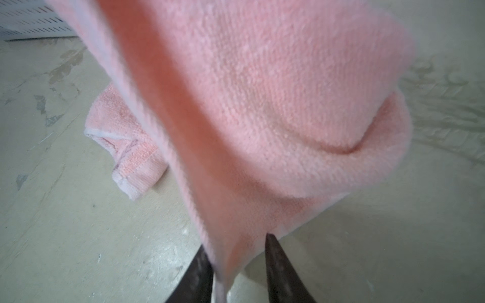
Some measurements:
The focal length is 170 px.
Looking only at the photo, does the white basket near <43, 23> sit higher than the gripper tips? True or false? true
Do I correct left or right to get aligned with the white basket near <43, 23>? left
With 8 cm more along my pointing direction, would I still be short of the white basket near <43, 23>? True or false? true
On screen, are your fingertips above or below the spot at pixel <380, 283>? above
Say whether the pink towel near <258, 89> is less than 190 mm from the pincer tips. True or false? true
